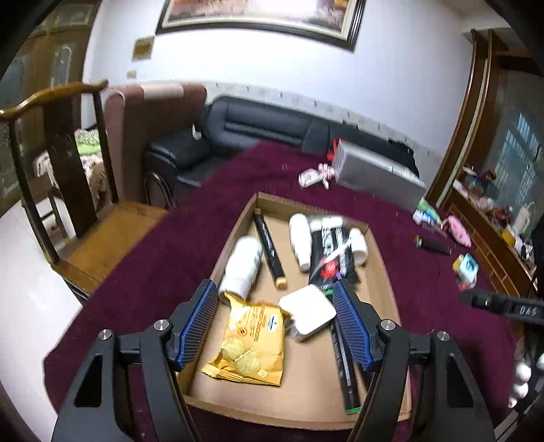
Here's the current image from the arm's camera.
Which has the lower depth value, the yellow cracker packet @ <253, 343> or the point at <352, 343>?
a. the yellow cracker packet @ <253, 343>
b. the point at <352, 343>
b.

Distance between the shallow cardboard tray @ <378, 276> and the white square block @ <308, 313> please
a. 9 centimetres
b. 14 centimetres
b.

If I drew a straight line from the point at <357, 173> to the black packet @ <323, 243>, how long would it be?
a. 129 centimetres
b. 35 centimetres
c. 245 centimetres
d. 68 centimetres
b.

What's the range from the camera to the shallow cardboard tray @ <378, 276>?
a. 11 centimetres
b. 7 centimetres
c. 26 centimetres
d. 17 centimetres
c.

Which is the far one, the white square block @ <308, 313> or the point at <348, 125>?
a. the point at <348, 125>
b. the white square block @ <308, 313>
a.

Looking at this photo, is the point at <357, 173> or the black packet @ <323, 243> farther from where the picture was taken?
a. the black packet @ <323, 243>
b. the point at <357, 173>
b.

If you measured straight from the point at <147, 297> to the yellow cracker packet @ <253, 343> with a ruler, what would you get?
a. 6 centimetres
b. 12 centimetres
b.

